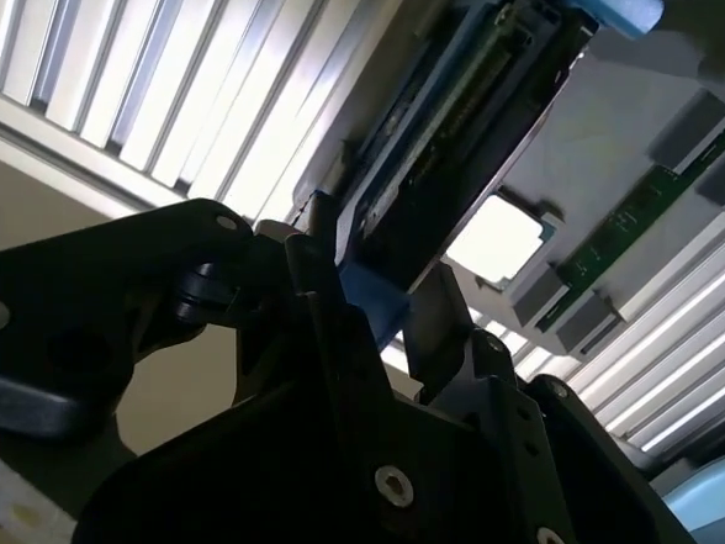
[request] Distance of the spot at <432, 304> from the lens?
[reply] Estimated at 13.9 centimetres.
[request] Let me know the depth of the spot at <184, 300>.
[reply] Depth: 9.7 centimetres.
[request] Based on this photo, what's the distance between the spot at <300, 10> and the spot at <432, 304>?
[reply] 17.2 centimetres
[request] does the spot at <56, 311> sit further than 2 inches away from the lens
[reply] yes
